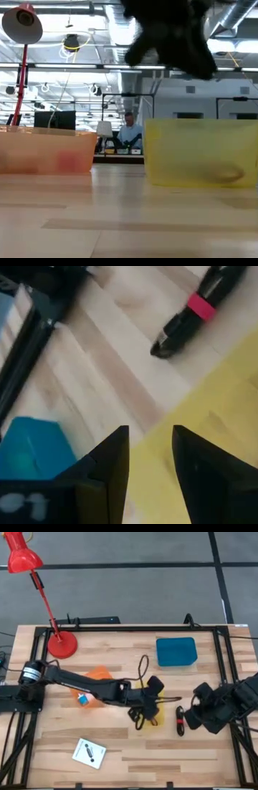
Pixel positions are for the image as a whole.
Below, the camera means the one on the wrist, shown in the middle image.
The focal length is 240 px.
Measured only along the gripper's pointing direction, how far away from the fingertips is the yellow bin at pixel (238, 387) (cm)? Write numbers in words. -> Twelve centimetres
The yellow bin at pixel (238, 387) sits on which side of the fingers, left or right? -> Right
